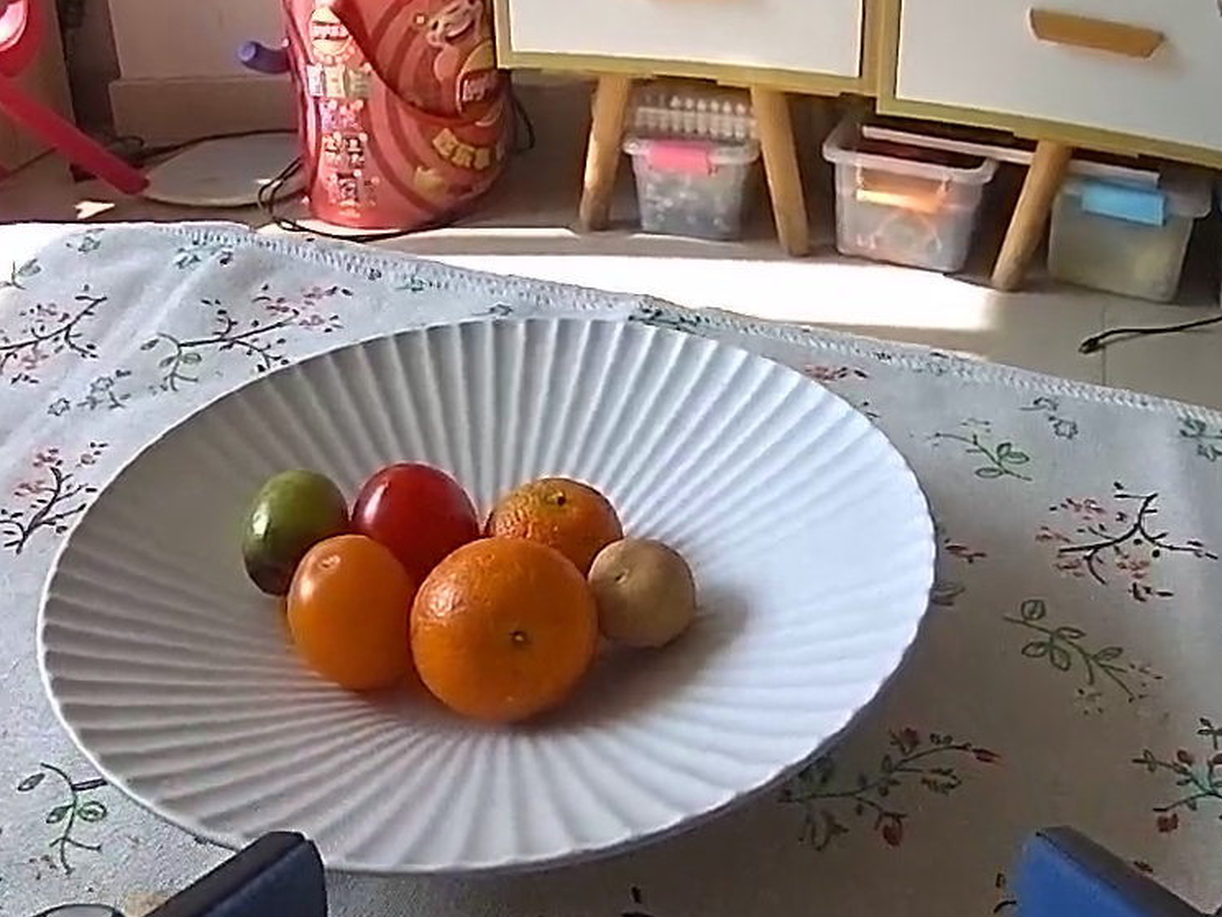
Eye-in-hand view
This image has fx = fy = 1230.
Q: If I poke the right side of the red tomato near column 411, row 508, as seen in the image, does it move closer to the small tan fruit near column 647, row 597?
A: No.
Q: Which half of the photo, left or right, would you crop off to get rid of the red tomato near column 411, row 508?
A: Left.
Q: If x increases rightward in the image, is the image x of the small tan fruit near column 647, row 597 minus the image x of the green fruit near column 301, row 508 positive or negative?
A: Positive.
